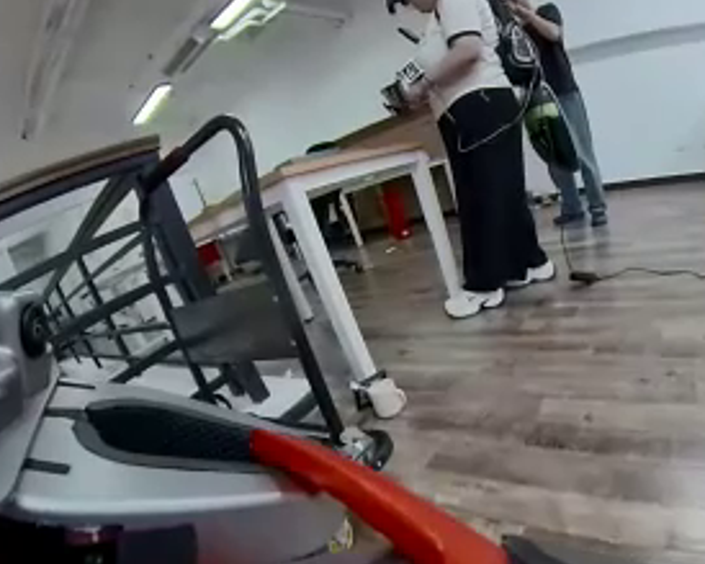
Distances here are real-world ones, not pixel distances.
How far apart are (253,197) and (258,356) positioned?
0.984 feet

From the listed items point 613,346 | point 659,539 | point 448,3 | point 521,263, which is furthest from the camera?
point 521,263

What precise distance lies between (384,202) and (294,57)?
246.2 cm

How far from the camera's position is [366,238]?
18.066 feet

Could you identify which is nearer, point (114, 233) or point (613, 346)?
point (613, 346)

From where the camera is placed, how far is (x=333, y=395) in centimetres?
139.3

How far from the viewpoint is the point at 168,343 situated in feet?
3.769

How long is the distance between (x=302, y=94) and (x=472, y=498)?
18.366ft

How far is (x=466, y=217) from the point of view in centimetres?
160.7

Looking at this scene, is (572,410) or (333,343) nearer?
(572,410)

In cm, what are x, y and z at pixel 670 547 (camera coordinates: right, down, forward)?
(47.8, 40.7, 37.5)

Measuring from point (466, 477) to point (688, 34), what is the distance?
4.124 meters

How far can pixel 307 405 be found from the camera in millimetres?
1309

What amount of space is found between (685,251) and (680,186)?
6.959 ft

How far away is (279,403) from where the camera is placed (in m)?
1.298

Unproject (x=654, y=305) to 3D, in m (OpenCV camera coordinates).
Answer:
(1.029, 0.045, 1.072)

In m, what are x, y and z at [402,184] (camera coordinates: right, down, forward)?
(0.572, -1.186, 4.684)

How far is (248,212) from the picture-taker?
645 mm

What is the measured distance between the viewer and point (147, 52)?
476.2cm

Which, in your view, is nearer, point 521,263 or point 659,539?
point 659,539

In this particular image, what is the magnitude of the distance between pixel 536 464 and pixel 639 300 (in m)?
0.872

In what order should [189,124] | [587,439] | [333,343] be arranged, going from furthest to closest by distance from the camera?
[189,124]
[333,343]
[587,439]

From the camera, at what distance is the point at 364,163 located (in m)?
1.332
